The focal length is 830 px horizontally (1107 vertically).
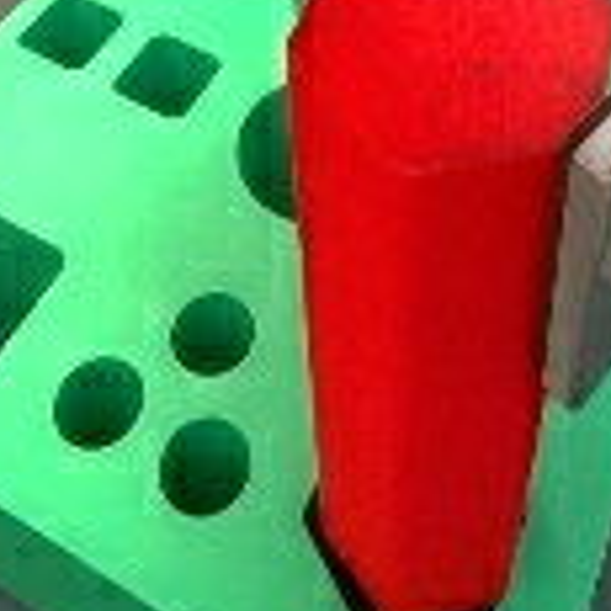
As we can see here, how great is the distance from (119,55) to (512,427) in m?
0.191

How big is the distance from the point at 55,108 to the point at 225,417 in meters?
0.109

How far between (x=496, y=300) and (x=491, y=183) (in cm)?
1.8

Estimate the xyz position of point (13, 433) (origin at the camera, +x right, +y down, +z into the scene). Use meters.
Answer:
(-0.070, 0.024, 0.213)

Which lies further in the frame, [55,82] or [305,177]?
[55,82]

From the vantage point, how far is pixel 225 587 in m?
0.188

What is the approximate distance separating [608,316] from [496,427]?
29mm

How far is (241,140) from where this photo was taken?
10.63 inches

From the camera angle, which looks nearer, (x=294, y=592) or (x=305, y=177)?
(x=305, y=177)

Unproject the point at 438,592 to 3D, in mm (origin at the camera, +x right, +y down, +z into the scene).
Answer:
(28, 46, 172)

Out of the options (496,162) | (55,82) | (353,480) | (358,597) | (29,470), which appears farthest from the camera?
(55,82)

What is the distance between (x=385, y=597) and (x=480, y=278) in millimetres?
73

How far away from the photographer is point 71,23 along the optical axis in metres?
0.312

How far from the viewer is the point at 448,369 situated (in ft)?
0.433

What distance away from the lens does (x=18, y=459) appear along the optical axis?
0.685ft

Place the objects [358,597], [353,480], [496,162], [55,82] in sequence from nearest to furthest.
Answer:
[496,162] < [353,480] < [358,597] < [55,82]

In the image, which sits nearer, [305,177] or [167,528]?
[305,177]

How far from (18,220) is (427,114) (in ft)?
0.549

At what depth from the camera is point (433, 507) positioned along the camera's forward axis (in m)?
0.153

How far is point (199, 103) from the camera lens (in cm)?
27.5

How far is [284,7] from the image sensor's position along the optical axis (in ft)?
0.987

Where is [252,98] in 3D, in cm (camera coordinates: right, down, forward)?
(-1.6, -4.9, 27.5)

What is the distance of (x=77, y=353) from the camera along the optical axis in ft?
0.737
